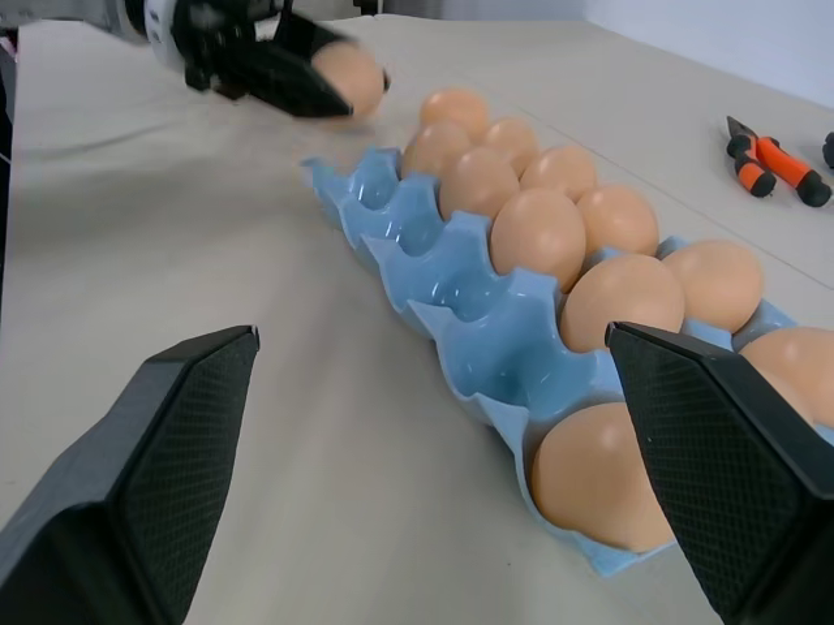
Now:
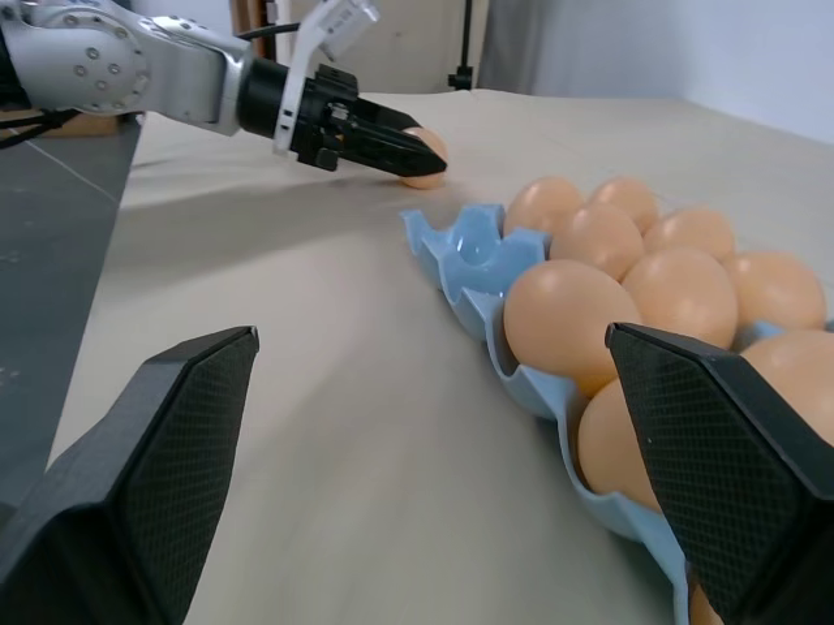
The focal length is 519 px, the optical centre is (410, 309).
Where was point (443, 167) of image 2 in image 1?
[346, 110]
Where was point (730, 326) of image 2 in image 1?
[580, 252]
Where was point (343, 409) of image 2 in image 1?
[265, 346]
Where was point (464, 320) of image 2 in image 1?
[367, 261]
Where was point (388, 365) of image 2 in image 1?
[303, 305]
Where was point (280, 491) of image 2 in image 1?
hidden
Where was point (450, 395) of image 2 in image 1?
[357, 326]
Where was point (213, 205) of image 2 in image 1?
[118, 159]
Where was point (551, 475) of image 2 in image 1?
[441, 384]
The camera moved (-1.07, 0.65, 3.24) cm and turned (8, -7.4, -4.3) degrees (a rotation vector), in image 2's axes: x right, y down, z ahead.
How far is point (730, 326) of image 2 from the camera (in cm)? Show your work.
Same point in image 1: (580, 252)
Lens distortion: small
Corrected for the turn = (580, 252) rotated by (-8, 7.4, 4.3) degrees = (658, 340)
Disparity in x = 658 − 730 = -72 px
Pixels from centre = 658 − 410 = 248 px
Depth = (focal length × move right − pixels from centre × move ahead) ÷ disparity = (519 × (-1.07) − 248 × 3.24) ÷ (-72) = (-555.33 − 803.52) ÷ (-72) = -1358.85 ÷ (-72) = 18.9 cm
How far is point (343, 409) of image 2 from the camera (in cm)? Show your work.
Same point in image 1: (265, 346)
Lens distortion: small
Corrected for the turn = (265, 346) rotated by (-8, 7.4, 4.3) degrees = (328, 410)
Disparity in x = 328 − 343 = -15 px
Pixels from centre = 328 − 410 = -82 px
Depth = (focal length × move right − pixels from centre × move ahead) ÷ disparity = (519 × (-1.07) − (-82) × 3.24) ÷ (-15) = (-555.33 − (-265.68)) ÷ (-15) = -289.65 ÷ (-15) = 19.3 cm
